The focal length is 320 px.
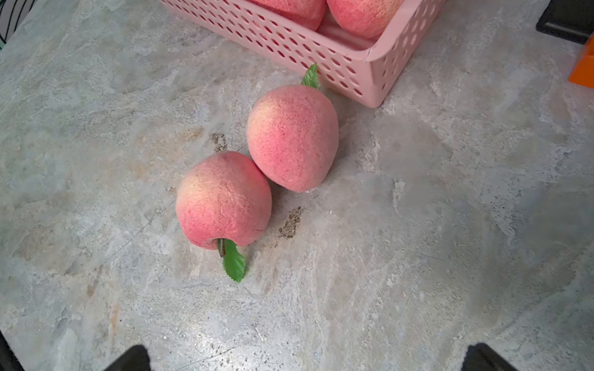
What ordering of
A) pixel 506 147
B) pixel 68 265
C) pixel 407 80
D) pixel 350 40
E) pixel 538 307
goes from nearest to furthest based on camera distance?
pixel 538 307 < pixel 506 147 < pixel 407 80 < pixel 350 40 < pixel 68 265

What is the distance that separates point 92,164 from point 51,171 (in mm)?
68

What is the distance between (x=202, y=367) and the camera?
0.871ft

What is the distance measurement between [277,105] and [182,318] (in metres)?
0.193

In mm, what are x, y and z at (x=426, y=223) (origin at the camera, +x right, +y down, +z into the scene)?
(98, 27, 241)

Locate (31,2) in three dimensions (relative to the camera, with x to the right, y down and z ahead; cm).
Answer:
(-47.7, -30.7, 56.9)

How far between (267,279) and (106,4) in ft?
1.499

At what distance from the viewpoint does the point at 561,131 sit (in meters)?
0.229

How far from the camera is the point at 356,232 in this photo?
25.5cm

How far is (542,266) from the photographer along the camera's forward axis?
212 millimetres

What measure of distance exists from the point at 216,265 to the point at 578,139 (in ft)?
0.969

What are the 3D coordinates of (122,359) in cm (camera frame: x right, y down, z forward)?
(-4.8, 4.4, 8.7)

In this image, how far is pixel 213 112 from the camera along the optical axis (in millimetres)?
340

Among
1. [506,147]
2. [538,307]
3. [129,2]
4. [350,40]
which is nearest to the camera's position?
[538,307]

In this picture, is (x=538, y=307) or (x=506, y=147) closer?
(x=538, y=307)

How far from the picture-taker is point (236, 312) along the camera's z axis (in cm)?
26.9

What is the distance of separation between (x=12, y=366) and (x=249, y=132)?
0.336 metres

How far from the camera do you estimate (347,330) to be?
0.785 ft

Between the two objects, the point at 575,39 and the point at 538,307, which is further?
the point at 575,39

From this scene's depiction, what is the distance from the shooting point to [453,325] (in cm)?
21.9

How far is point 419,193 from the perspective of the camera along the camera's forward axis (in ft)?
0.814

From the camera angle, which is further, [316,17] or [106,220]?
[106,220]

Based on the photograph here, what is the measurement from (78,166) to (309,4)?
320 mm
